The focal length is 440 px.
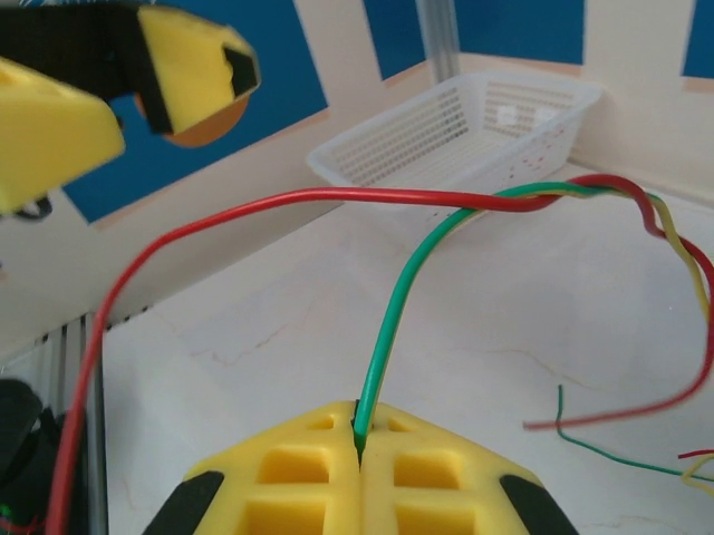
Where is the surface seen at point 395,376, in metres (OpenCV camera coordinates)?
(0.041, 0.109, 0.438)

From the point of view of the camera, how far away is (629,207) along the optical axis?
526mm

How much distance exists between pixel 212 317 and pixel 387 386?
0.924 feet

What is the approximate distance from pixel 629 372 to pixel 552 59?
1.473 feet

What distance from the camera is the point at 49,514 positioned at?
408 millimetres

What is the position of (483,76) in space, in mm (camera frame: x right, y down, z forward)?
(211, -314, 715)

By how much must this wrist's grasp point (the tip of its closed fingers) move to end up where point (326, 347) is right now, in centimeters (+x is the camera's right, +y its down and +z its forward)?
(-3.3, 5.6, 39.9)

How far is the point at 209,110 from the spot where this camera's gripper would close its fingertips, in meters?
0.179

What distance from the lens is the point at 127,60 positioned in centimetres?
21.3

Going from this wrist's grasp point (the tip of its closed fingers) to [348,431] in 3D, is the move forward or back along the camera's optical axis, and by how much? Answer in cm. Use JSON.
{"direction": "back", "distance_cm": 1.7}

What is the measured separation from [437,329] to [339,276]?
166 millimetres

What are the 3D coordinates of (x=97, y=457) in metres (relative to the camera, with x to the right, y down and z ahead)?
(-0.271, 0.201, 0.458)

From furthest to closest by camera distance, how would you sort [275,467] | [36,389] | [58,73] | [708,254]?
[36,389] > [708,254] > [58,73] > [275,467]

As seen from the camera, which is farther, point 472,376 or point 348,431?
point 472,376

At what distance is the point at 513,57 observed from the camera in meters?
0.665

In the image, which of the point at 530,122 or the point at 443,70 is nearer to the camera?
the point at 530,122

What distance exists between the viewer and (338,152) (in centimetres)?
67.5

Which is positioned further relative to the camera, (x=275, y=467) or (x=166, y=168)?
(x=166, y=168)

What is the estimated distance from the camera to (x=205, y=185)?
0.686 meters

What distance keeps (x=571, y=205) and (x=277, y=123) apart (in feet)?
1.480

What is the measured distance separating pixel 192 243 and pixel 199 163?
0.133 meters

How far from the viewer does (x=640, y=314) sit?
0.411m

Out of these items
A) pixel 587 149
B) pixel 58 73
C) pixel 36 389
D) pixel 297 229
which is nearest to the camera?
pixel 58 73

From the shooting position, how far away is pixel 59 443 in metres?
0.456

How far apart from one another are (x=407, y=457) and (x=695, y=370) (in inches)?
15.63

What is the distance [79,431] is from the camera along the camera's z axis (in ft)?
1.604

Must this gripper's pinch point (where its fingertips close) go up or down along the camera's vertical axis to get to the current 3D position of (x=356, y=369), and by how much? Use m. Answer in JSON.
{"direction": "down", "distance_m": 0.073}
